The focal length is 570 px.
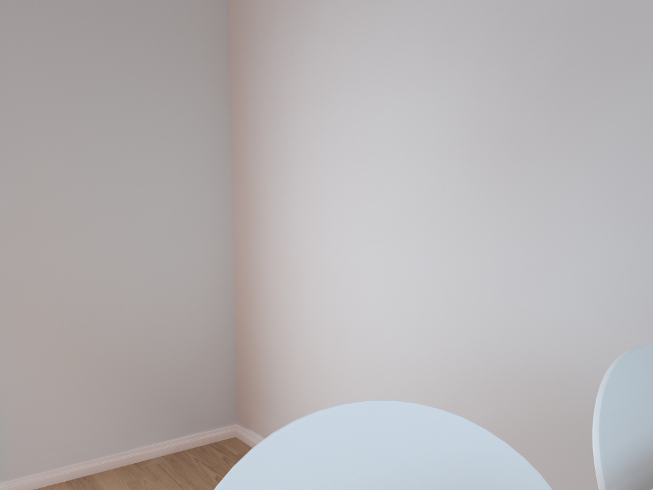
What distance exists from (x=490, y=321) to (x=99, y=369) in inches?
67.4

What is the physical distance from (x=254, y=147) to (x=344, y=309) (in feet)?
3.09

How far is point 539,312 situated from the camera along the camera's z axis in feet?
4.70

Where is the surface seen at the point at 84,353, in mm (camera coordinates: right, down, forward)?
(-964, 493, 2421)

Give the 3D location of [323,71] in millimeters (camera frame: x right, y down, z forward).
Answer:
(53, -636, 2145)

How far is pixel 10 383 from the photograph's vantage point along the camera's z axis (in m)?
2.26

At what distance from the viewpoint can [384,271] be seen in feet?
6.24

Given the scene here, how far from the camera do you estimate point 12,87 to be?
225 centimetres

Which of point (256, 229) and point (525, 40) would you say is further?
point (256, 229)

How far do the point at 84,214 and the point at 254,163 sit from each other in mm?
774

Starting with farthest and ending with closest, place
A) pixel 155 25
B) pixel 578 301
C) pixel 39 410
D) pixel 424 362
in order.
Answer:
1. pixel 155 25
2. pixel 39 410
3. pixel 424 362
4. pixel 578 301

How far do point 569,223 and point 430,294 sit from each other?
19.8 inches

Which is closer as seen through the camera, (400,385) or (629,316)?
(629,316)

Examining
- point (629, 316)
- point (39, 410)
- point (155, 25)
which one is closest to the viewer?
point (629, 316)

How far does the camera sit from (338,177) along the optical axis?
2090 mm

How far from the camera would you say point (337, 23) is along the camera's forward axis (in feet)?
6.77

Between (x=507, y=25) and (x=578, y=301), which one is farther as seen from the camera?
(x=507, y=25)

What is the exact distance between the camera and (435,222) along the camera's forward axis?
67.2 inches

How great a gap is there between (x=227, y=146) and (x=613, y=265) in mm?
1935

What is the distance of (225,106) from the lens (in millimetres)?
2778

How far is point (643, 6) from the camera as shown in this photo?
47.3 inches

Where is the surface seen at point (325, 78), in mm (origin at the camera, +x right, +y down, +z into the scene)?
(60, -607, 2138)

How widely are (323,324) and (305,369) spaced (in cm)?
24
